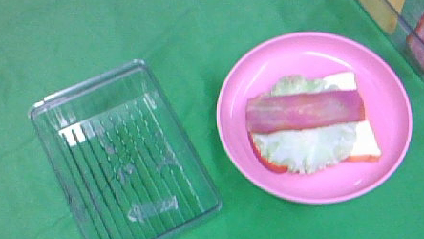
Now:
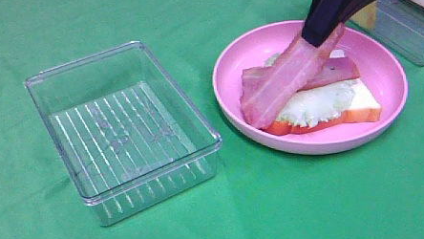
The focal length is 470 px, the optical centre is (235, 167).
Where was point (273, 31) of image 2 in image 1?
[283, 45]
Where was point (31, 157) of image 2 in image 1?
[42, 184]
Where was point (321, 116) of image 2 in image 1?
[320, 163]
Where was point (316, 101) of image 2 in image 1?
[317, 145]
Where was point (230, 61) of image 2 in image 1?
[236, 85]
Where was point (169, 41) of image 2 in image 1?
[175, 36]
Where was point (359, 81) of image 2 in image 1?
[364, 121]
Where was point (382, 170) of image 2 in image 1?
[371, 222]
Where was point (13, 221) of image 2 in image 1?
out of view
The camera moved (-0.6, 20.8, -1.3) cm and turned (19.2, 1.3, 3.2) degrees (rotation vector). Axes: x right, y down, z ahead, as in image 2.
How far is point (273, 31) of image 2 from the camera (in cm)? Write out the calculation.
Same point in image 1: (283, 45)
Lens distortion: small
Corrected for the turn = (283, 45) rotated by (-19.2, -1.3, -3.2) degrees = (269, 203)
Disparity in y = 203 - 31 = 172 px
Pixels from centre = 203 - 167 = 36 px
Depth = (focal length * move down - pixels from centre * move ahead) / disparity = (470 * 20.8 - 36 * (-1.3)) / 172 = (9776 - (-46.8)) / 172 = 9822.8 / 172 = 57.1 cm
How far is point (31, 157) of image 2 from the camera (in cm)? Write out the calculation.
Same point in image 1: (42, 184)
Lens distortion: small
Corrected for the turn = (42, 184) rotated by (-19.2, -1.3, -3.2) degrees = (20, 363)
Disparity in y = 363 - 157 = 206 px
Pixels from centre = 363 - 167 = 196 px
Depth = (focal length * move down - pixels from centre * move ahead) / disparity = (470 * 20.8 - 196 * (-1.3)) / 206 = (9776 - (-254.8)) / 206 = 10030.8 / 206 = 48.7 cm
